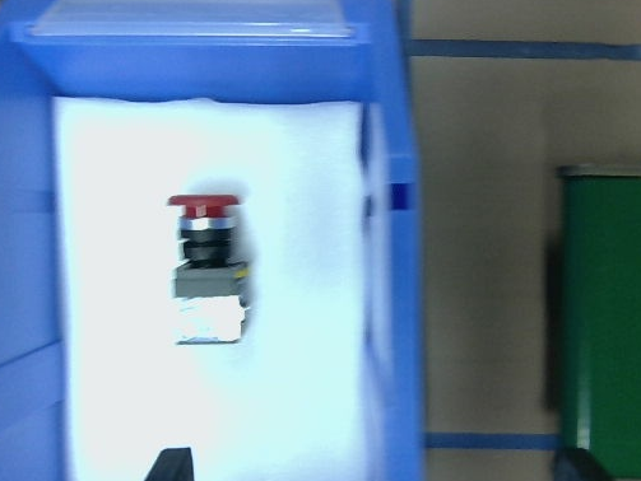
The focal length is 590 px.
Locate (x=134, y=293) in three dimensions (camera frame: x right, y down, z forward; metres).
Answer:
(-0.104, 0.030, 0.334)

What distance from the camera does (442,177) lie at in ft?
1.152

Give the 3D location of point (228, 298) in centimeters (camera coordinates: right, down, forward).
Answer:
(-4.8, 3.1, 31.2)

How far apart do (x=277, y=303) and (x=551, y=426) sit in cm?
18.4

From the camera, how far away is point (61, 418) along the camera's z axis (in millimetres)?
327

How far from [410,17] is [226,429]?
262 millimetres

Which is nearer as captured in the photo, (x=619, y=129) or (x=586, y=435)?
(x=586, y=435)

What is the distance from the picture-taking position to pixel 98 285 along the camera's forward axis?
335 millimetres

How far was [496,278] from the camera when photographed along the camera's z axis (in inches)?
13.87

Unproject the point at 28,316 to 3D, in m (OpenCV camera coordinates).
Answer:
(-0.147, 0.038, 0.300)

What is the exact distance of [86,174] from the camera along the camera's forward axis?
333mm

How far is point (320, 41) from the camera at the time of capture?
290 mm

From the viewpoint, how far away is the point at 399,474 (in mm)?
234

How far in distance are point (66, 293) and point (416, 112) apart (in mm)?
225

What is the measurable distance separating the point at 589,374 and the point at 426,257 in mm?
109

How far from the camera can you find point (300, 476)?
1.085 ft

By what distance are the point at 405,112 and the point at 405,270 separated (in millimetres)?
67

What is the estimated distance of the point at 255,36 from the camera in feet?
0.951

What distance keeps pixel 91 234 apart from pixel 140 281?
3.8 cm

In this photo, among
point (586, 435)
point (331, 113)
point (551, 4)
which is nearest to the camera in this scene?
point (586, 435)

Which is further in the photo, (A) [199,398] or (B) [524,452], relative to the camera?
(B) [524,452]

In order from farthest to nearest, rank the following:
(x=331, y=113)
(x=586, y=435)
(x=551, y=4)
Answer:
(x=551, y=4), (x=331, y=113), (x=586, y=435)

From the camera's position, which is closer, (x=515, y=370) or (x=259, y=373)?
(x=259, y=373)
